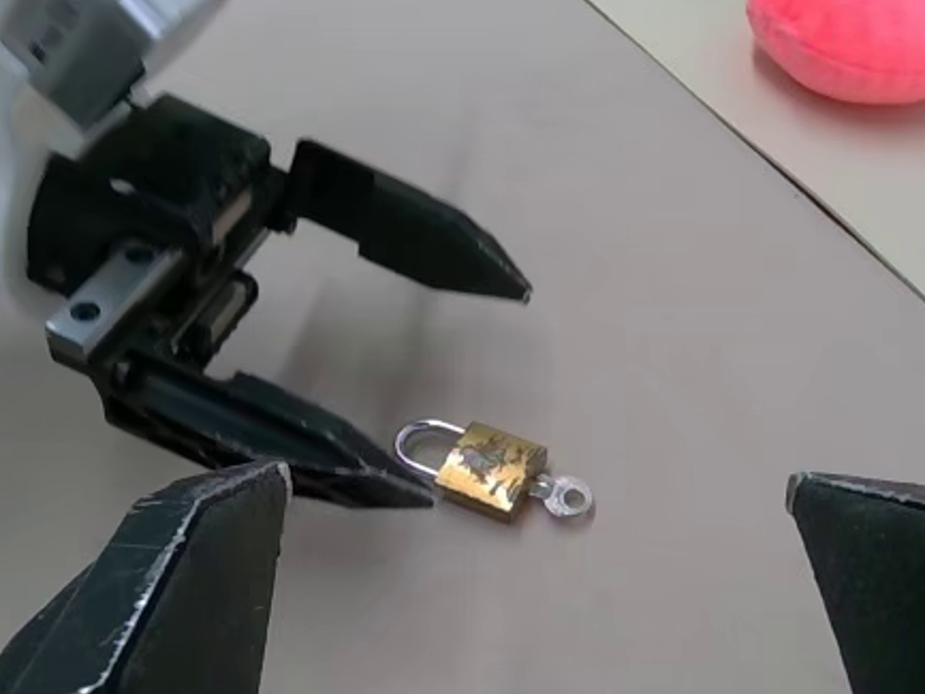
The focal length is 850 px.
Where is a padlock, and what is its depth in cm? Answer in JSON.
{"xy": [492, 470], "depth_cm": 22.2}
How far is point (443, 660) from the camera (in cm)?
19.9
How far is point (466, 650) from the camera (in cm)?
20.0
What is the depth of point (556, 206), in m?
0.30
